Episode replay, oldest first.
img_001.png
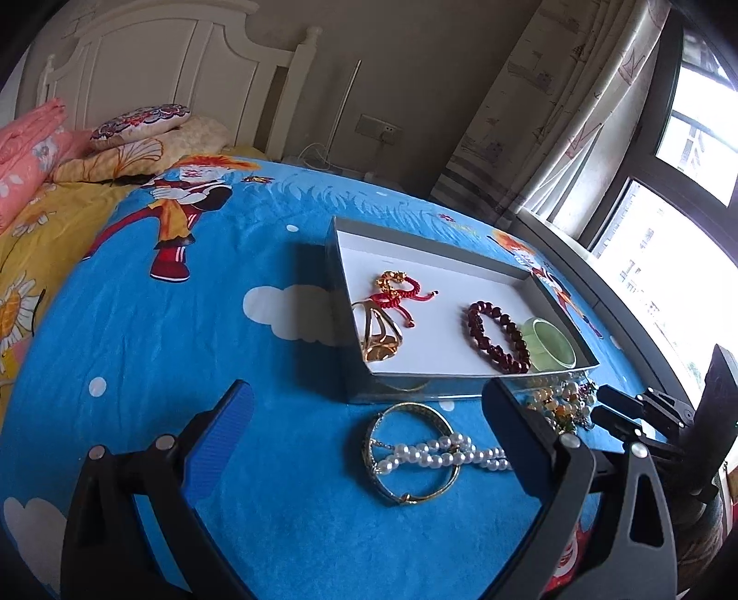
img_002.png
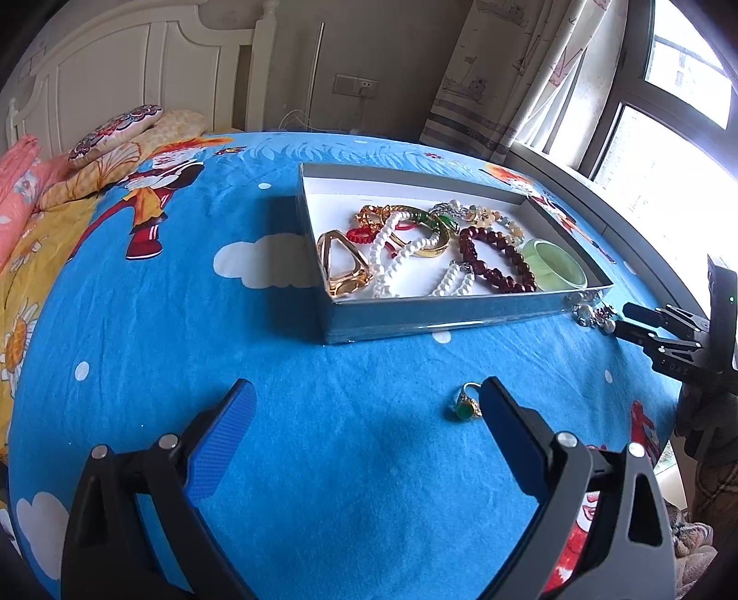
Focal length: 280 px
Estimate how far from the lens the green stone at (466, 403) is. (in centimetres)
Roughly 12.8 cm.
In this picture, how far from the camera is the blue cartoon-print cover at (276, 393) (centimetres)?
Roughly 12.2 cm.
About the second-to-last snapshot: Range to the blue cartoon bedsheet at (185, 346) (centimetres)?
Roughly 14.0 cm.
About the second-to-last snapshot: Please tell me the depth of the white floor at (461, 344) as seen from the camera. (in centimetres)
Roughly 22.7 cm.
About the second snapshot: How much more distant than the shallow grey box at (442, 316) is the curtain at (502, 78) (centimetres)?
Roughly 46.8 cm.
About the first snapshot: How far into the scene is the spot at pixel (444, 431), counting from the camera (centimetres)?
Roughly 15.8 cm.
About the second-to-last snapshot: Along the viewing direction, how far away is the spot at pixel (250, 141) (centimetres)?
Roughly 92.8 cm.
